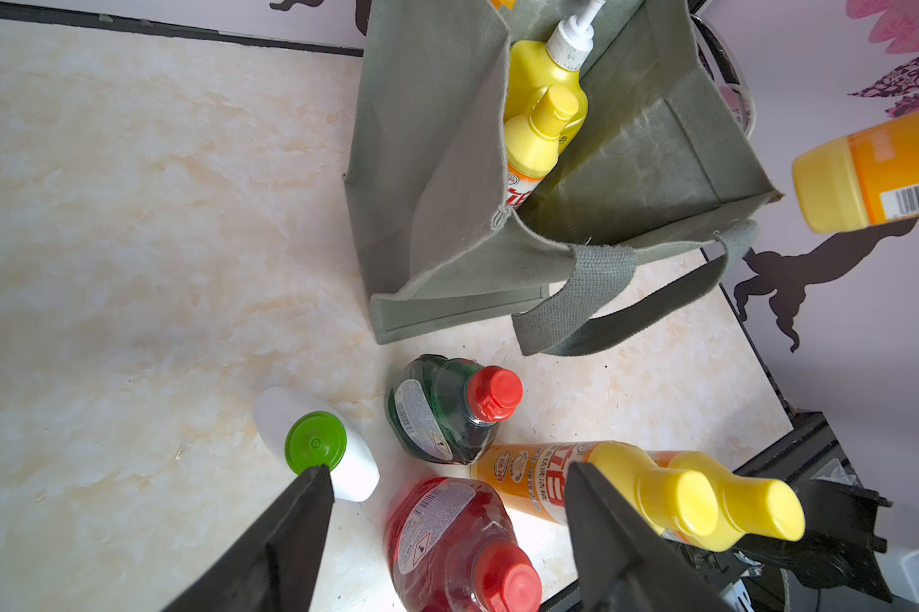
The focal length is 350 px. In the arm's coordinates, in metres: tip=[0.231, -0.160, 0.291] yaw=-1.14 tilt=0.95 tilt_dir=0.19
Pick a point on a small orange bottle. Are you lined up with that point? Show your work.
Small orange bottle: pixel (845, 199)
Where the gripper would land if it went straight down: (376, 476)
Error right in the picture: about 0.244 m
Error up in the picture: about 0.136 m
Picture right, in the arm's axes = (cos(yaw), sin(yaw)) = (cos(-1.14), sin(-1.14)) = (0.418, -0.909)
Picture up, in the arm's axes = (-sin(yaw), cos(yaw)) = (0.909, 0.418)
Move = error right * picture right + error up * picture up = 0.244 * (0.418, -0.909) + 0.136 * (0.909, 0.418) = (0.226, -0.165) m
New position = tip + move = (0.231, -0.160) + (0.226, -0.165) = (0.457, -0.325) m
Distance to move = sqrt(0.226^2 + (-0.165)^2) = 0.280 m
Lined up (within 0.02 m)? 0.280 >= 0.02, so no
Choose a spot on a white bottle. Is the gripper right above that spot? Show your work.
White bottle: pixel (306, 433)
Where the gripper would land if it went straight down: (376, 476)
Error right in the picture: about -0.041 m
Error up in the picture: about 0.018 m
Picture right, in the arm's axes = (cos(yaw), sin(yaw)) = (cos(-1.14), sin(-1.14)) = (0.418, -0.909)
Picture up, in the arm's axes = (-sin(yaw), cos(yaw)) = (0.909, 0.418)
Move = error right * picture right + error up * picture up = -0.041 * (0.418, -0.909) + 0.018 * (0.909, 0.418) = (-0.001, 0.045) m
New position = tip + move = (0.231, -0.160) + (-0.001, 0.045) = (0.230, -0.115) m
Distance to move = sqrt((-0.001)^2 + 0.045^2) = 0.045 m
Lined up (within 0.02 m)? 0.045 >= 0.02, so no
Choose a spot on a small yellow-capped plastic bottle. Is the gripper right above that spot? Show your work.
Small yellow-capped plastic bottle: pixel (759, 503)
Where the gripper would land if it went straight down: (376, 476)
Error right in the picture: about 0.200 m
Error up in the picture: about -0.015 m
Picture right, in the arm's axes = (cos(yaw), sin(yaw)) = (cos(-1.14), sin(-1.14)) = (0.418, -0.909)
Picture up, in the arm's axes = (-sin(yaw), cos(yaw)) = (0.909, 0.418)
Move = error right * picture right + error up * picture up = 0.200 * (0.418, -0.909) + (-0.015) * (0.909, 0.418) = (0.070, -0.188) m
New position = tip + move = (0.231, -0.160) + (0.070, -0.188) = (0.301, -0.348) m
Distance to move = sqrt(0.070^2 + (-0.188)^2) = 0.201 m
Lined up (within 0.02 m)? 0.201 >= 0.02, so no
